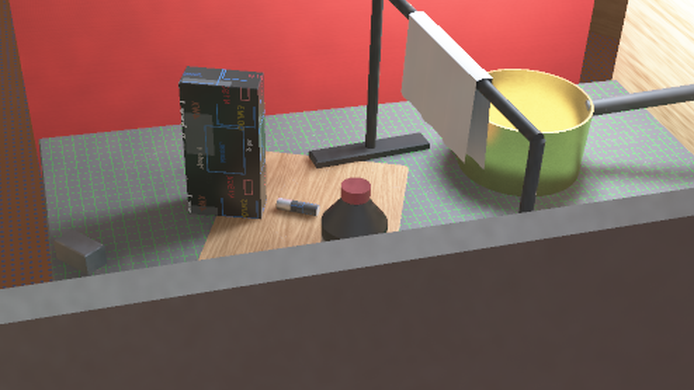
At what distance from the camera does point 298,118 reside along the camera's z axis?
54.98 inches

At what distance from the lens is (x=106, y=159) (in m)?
1.29

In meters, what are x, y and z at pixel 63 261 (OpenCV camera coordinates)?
(-0.307, 0.073, 1.116)

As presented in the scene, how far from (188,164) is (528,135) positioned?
0.43 meters

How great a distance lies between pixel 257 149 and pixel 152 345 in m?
0.76

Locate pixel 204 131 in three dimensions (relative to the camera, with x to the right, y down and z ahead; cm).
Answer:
(-15.7, -7.0, 113.3)

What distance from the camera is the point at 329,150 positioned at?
1.31 meters

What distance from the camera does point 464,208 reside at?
48.38 inches

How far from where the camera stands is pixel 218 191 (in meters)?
1.18

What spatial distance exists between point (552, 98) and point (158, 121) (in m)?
0.58

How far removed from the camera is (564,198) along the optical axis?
49.39 inches

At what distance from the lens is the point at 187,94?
3.640 feet

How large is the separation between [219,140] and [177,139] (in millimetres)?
215

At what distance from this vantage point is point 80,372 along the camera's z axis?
38.7 cm

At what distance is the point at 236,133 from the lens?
1131 millimetres

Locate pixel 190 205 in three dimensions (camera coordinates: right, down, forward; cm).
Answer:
(-18.3, 1.3, 119.2)
